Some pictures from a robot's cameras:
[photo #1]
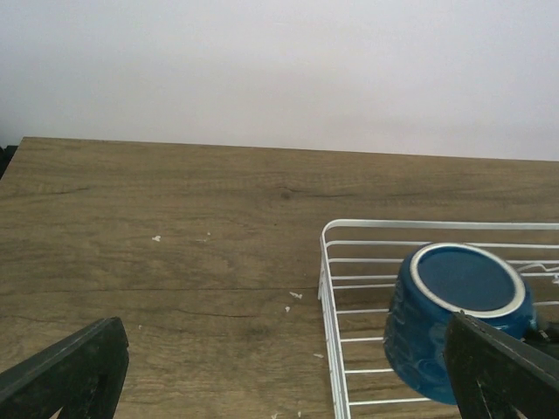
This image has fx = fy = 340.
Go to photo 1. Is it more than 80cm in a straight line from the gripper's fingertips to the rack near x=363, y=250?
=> No.
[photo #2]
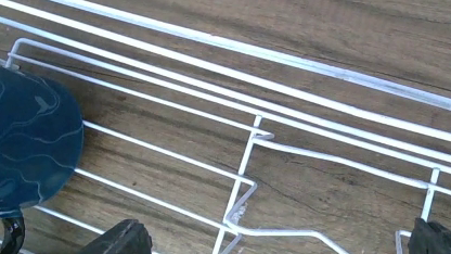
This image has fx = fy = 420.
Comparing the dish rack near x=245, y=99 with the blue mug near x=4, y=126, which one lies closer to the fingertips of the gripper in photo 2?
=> The dish rack.
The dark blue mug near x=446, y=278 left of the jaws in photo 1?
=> No.
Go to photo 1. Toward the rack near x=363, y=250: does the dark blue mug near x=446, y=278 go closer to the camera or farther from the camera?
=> Farther.
